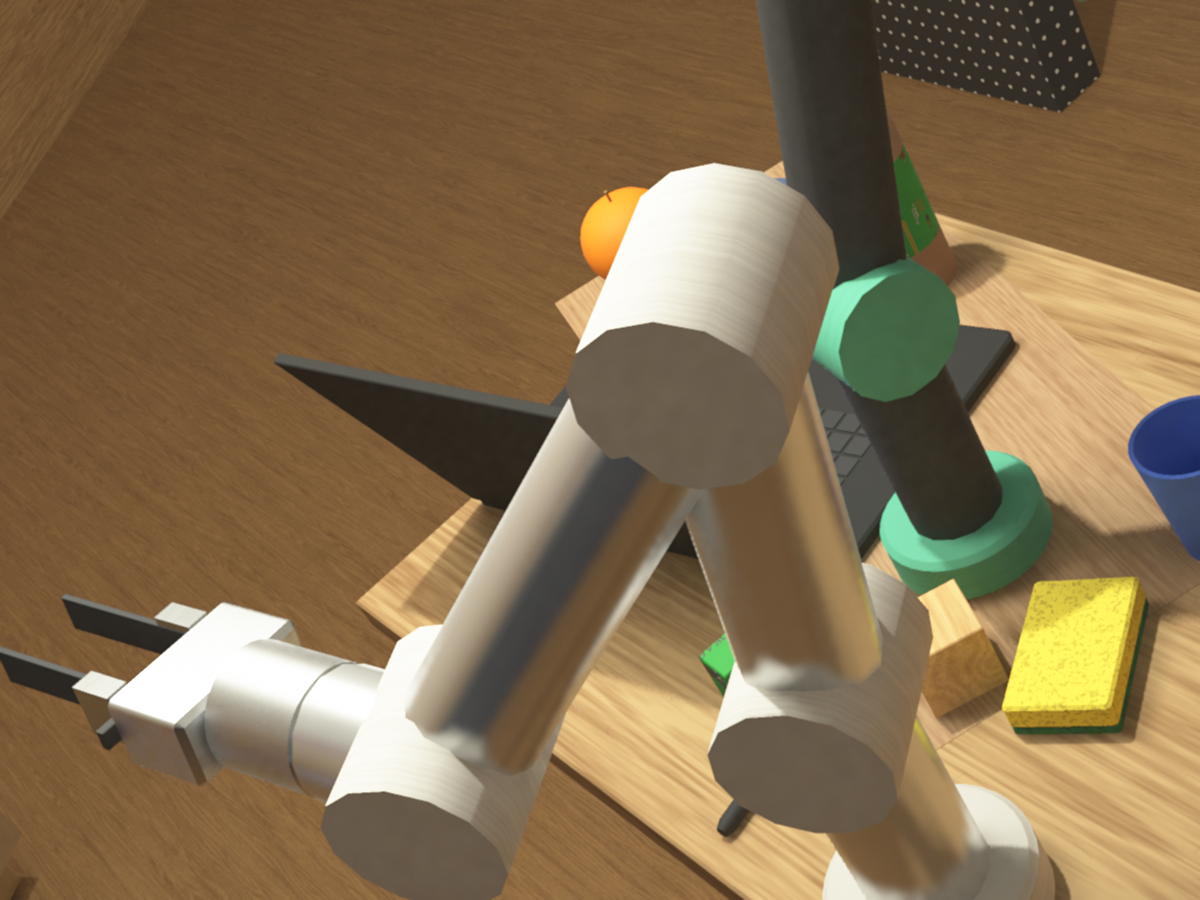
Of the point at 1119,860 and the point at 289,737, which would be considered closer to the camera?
the point at 289,737

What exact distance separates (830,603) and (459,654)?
0.168m

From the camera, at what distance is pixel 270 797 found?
2.825 meters

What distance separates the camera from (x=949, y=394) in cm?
121.9

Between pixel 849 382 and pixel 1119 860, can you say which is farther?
pixel 849 382

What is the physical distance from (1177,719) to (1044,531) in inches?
6.72

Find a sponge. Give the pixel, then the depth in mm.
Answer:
[1077,657], 1171 mm

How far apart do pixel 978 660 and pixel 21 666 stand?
1.773 feet

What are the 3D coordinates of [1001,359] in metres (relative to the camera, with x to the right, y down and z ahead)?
(0.274, -0.062, 1.419)

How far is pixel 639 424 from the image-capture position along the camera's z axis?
83.8 centimetres

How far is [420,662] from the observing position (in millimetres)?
985

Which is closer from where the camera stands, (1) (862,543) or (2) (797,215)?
(2) (797,215)

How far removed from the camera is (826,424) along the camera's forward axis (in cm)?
144.2

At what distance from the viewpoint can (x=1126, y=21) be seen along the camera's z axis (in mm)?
3269

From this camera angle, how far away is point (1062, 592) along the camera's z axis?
1.212m

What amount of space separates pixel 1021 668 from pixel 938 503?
120 mm

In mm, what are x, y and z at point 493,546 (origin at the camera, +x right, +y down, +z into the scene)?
(-47, 43, 916)

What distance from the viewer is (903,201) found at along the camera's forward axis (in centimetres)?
146.8
